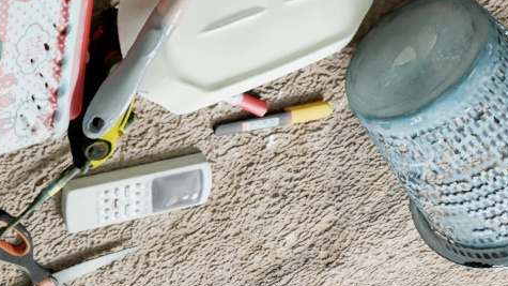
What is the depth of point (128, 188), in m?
0.948
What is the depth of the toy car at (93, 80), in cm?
84.1
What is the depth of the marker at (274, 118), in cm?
97.2
